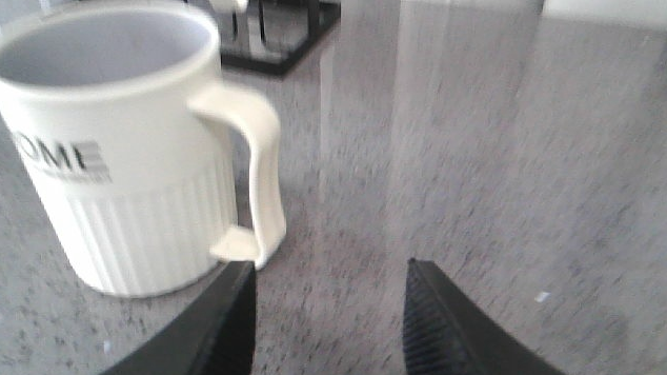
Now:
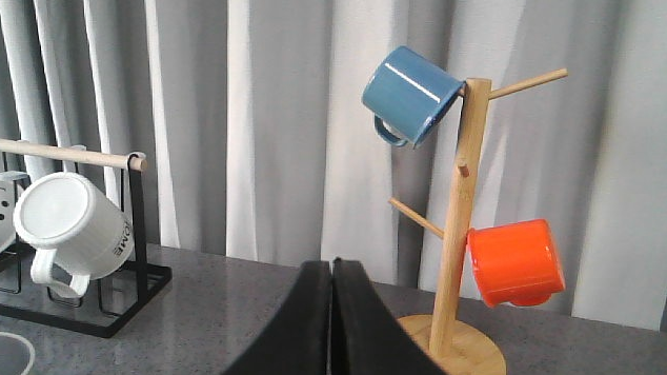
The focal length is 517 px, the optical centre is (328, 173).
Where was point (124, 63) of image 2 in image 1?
out of view
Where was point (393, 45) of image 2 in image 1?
out of view
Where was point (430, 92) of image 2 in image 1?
out of view
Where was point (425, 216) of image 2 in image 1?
out of view
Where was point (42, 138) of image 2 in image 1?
out of view
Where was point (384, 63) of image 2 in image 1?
out of view
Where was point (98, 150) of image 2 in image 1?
out of view
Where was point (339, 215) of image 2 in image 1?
out of view
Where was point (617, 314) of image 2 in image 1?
out of view
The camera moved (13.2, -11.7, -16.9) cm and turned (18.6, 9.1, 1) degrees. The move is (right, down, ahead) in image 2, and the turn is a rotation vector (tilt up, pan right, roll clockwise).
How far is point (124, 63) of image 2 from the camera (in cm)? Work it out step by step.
Match in image 1: out of view, so can't triangulate
Depth ≈ 70.6 cm
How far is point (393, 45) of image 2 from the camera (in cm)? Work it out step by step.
Match in image 1: out of view, so can't triangulate
Depth ≈ 58.2 cm
